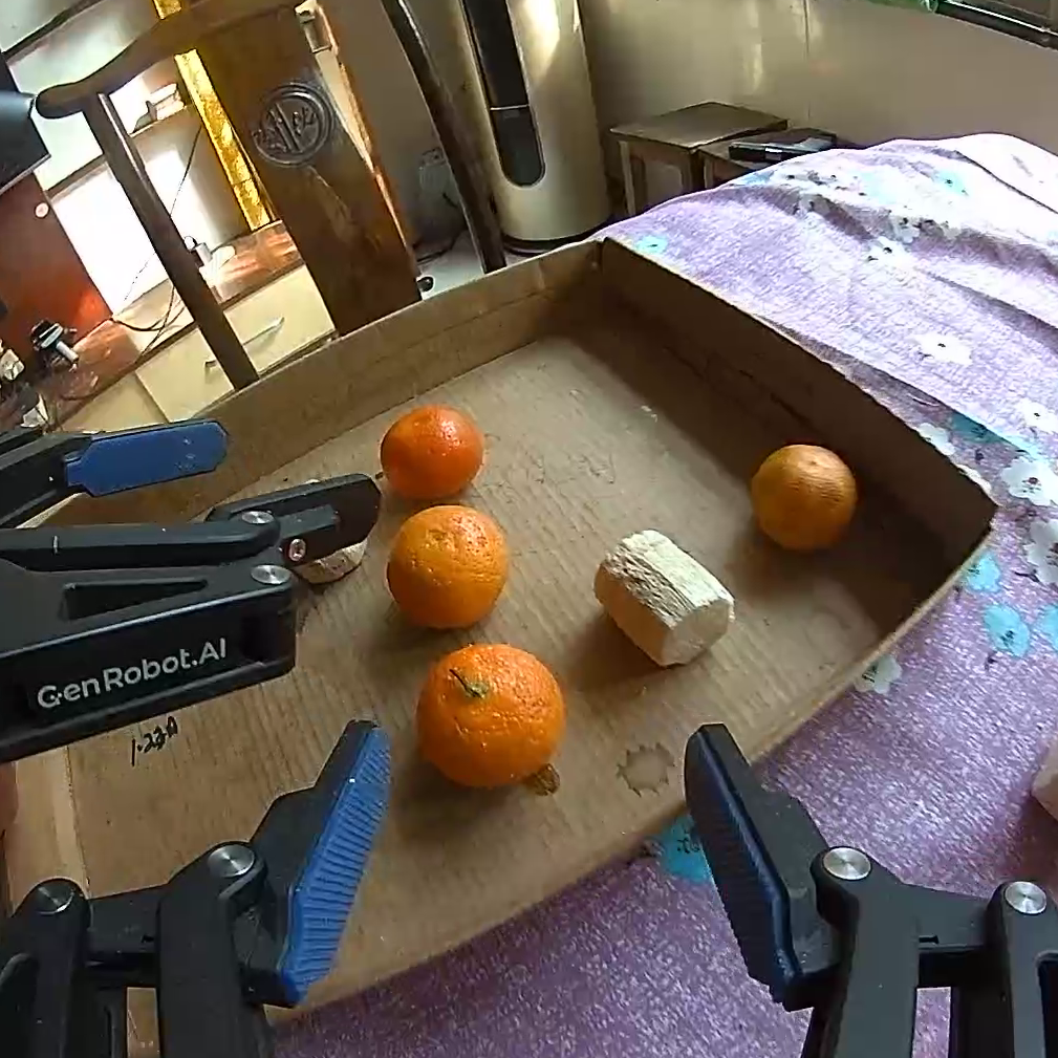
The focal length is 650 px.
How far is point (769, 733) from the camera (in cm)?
16.2
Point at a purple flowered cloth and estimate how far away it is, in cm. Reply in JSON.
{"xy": [1041, 319], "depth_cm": 23.5}
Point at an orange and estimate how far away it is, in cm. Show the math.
Pixel: (488, 712)
Endpoints: (417, 715), (564, 715)
Apparent size = 564 - 417 = 147 px
Physical size ≈ 3.6 cm
Distance from the camera = focal length · physical size / apparent size = 650 · 3.6 / 147 = 15.9 cm
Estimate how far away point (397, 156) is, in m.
1.613
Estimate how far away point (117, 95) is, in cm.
112.7
